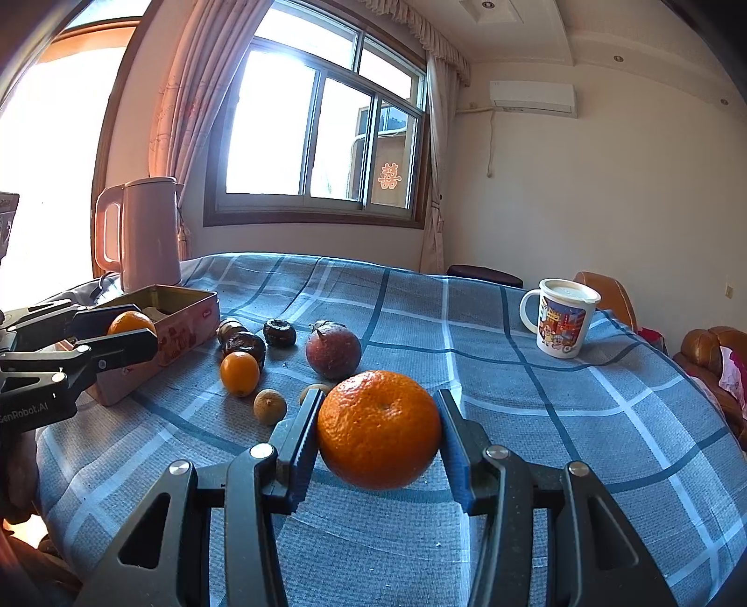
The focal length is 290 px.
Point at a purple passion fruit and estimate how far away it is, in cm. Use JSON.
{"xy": [333, 351], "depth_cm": 24.2}
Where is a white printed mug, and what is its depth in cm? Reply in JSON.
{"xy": [563, 322], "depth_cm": 33.1}
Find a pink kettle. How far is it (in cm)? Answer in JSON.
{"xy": [140, 234], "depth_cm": 37.2}
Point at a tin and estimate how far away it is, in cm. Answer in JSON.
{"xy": [187, 322], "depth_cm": 26.4}
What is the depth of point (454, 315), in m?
0.44
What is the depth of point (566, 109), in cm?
147.4
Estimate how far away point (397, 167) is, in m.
2.14
